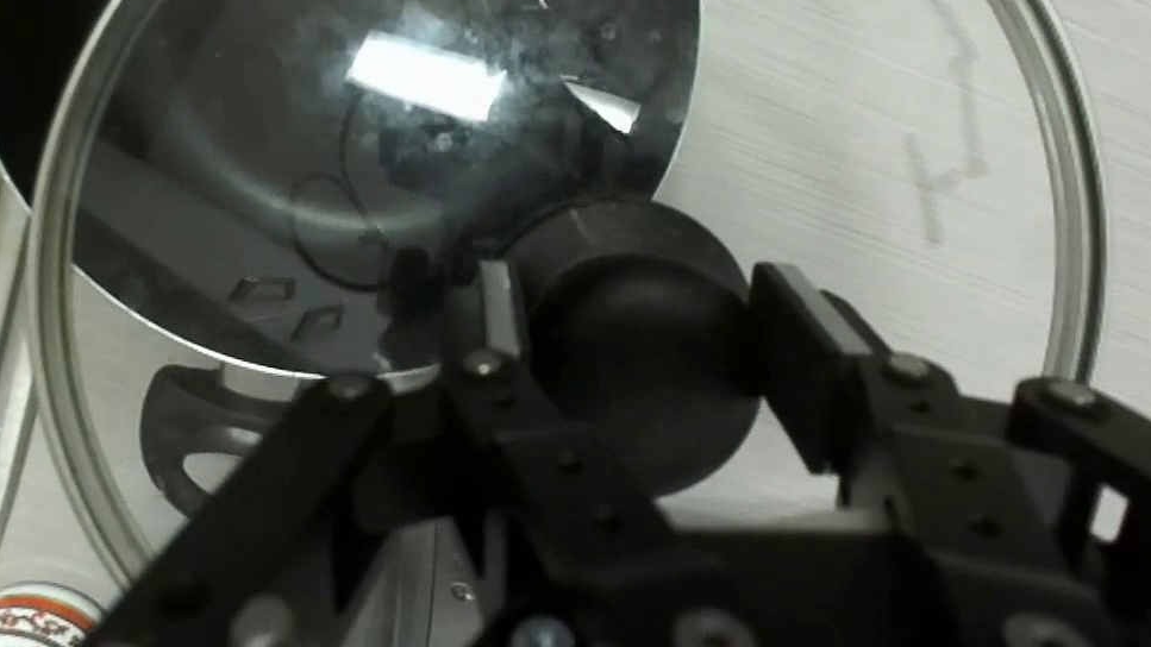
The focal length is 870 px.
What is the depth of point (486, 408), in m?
0.12
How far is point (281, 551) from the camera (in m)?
0.09
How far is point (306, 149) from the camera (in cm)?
20.7
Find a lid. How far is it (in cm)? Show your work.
Location: (501, 2)
Edge pixels: (32, 227), (1051, 15)
Apparent span = sqrt((1051 - 32)**2 + (227 - 15)**2) = 1041 px
Real span ~ 24.2 cm
Depth = focal length * real span / apparent span = 870 * 24.2 / 1041 = 20.2 cm
